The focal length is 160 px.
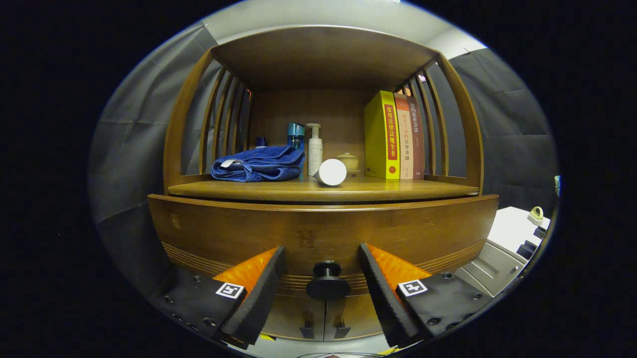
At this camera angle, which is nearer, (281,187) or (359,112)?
(281,187)

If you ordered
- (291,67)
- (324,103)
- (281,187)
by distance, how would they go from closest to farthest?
(281,187)
(291,67)
(324,103)

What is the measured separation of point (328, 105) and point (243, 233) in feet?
1.754

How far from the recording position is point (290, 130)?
45.7cm

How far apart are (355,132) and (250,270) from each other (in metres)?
0.543

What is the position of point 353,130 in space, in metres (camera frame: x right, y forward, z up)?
(0.104, 0.526, 0.220)

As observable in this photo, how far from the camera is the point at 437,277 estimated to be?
0.064 m

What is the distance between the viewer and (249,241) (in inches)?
6.10

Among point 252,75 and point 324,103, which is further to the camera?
point 324,103

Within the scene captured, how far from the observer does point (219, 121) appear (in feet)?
1.061

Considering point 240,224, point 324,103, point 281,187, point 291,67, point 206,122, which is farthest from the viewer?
point 324,103

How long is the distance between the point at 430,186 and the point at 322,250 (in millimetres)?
193

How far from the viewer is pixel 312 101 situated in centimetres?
50.7

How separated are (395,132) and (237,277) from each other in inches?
17.01

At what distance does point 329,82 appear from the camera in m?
0.453

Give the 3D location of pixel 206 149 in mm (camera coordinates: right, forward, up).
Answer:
(-289, 322, 102)

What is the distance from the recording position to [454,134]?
0.750 meters

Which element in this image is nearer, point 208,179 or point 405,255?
point 405,255

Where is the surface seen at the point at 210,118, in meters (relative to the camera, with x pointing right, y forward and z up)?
(-0.267, 0.288, 0.185)

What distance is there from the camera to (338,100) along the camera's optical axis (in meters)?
0.508

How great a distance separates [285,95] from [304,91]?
2.81 inches

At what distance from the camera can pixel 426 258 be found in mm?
165

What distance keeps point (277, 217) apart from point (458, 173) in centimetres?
111.7
